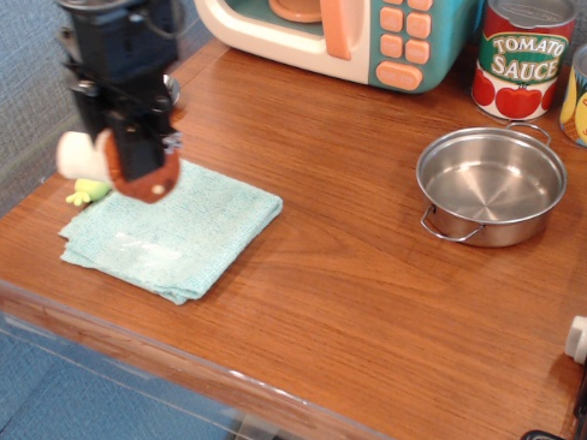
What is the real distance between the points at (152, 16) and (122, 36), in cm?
2.0
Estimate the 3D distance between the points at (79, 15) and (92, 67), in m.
0.040
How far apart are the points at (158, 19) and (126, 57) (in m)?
0.026
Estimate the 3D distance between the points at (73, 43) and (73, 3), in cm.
6.3
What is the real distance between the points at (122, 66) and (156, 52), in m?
0.022
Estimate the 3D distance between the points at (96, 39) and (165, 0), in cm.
4.2
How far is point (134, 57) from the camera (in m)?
0.394
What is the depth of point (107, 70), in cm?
38.7
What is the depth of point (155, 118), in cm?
40.2
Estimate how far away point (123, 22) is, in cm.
37.8
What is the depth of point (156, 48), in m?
0.401
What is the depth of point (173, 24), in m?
0.401
